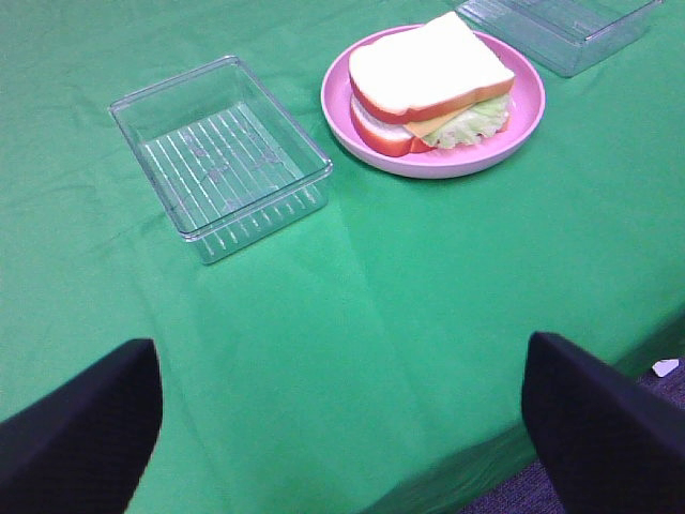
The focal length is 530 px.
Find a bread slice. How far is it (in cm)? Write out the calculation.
Location: (420, 74)
Opposite edges: (354, 95), (488, 48)
Size in the image = sqrt((488 - 354)^2 + (95 - 48)^2) = 142 px
Physical size ≈ 13.3 cm
Depth = focal length * physical size / size in the image = 530 * 13.3 / 142 = 49.6 cm
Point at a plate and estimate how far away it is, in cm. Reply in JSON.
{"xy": [457, 161], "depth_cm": 47.8}
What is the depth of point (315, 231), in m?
0.448
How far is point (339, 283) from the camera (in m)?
0.416
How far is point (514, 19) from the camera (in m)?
0.578
